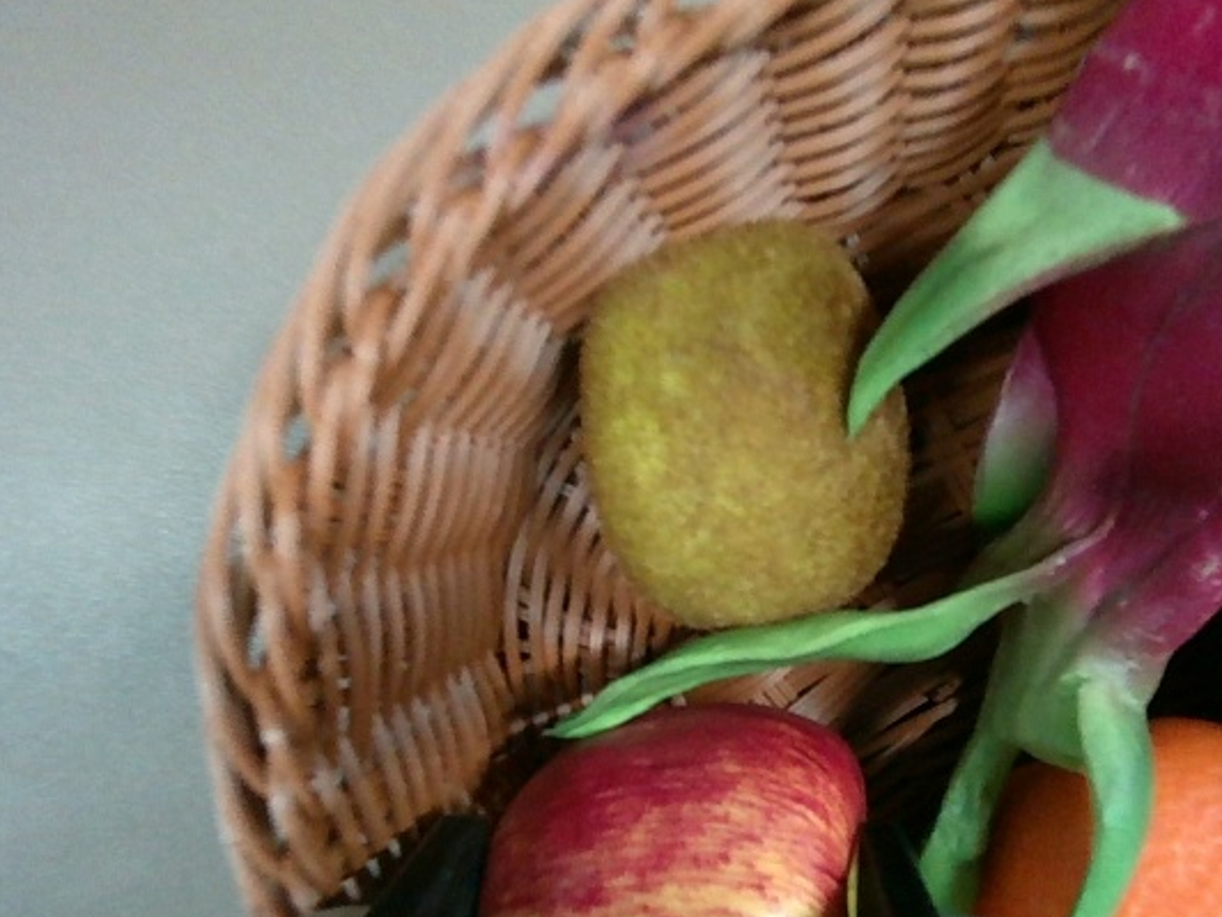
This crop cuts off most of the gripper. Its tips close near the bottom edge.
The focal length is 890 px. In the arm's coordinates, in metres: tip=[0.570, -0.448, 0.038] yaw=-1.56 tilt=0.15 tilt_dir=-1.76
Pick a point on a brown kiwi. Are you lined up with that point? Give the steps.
Brown kiwi: pixel (733, 419)
Where the gripper would land: (670, 893)
Gap right in the image ~ 0.010 m
Gap up in the image ~ 0.086 m
Image right, in the arm's axes = (cos(yaw), sin(yaw)) = (cos(-1.56), sin(-1.56)) = (0.011, -1.000)
Image up, in the arm's axes = (-sin(yaw), cos(yaw)) = (1.000, 0.011)
Move = gap right * image right + gap up * image up = 0.010 * (0.011, -1.000) + 0.086 * (1.000, 0.011) = (0.086, -0.009) m
Target = tip + move = (0.570, -0.448) + (0.086, -0.009) = (0.656, -0.457) m
Distance to move = sqrt(0.086**2 + (-0.009)**2) = 0.086 m
Lined up (within 0.02 m)? 0.086 >= 0.02, so no
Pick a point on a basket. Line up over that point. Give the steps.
Basket: pixel (373, 525)
Where the gripper would land: (670, 893)
Gap right in the image ~ -0.044 m
Gap up in the image ~ 0.070 m
Image right, in the arm's axes = (cos(yaw), sin(yaw)) = (cos(-1.56), sin(-1.56)) = (0.011, -1.000)
Image up, in the arm's axes = (-sin(yaw), cos(yaw)) = (1.000, 0.011)
Move = gap right * image right + gap up * image up = -0.044 * (0.011, -1.000) + 0.070 * (1.000, 0.011) = (0.070, 0.045) m
Target = tip + move = (0.570, -0.448) + (0.070, 0.045) = (0.640, -0.403) m
Distance to move = sqrt(0.070**2 + 0.045**2) = 0.083 m
Lined up before moving (within 0.02 m)? 0.083 >= 0.02, so no
